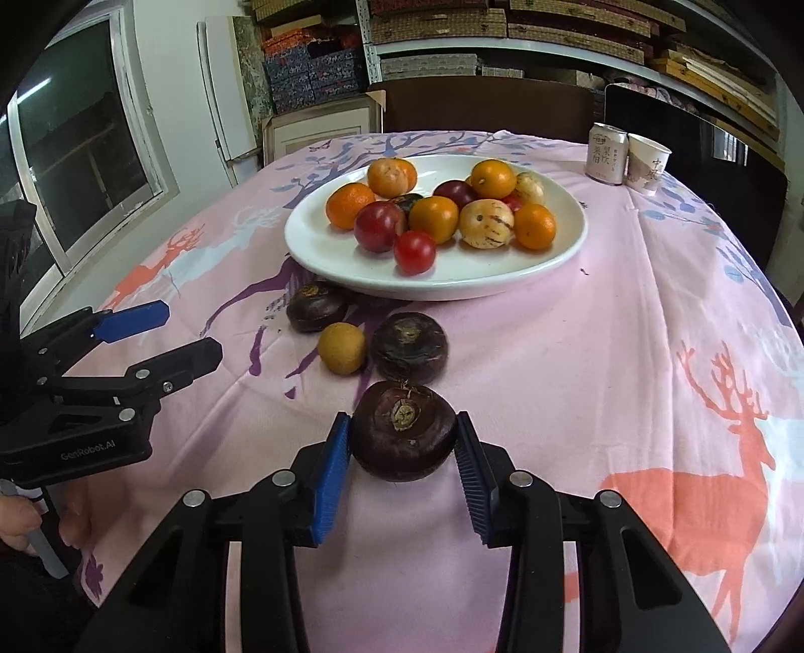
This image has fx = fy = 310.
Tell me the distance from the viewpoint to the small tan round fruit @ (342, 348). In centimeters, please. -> Its depth is about 16.0 cm.
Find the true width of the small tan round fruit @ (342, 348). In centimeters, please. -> 2.8 cm or so.
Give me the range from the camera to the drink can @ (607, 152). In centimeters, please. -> 31.1 cm.
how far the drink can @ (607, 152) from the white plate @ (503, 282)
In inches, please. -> Looks like 14.6 in.
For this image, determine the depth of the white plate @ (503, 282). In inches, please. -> Depth: 6.3 in.
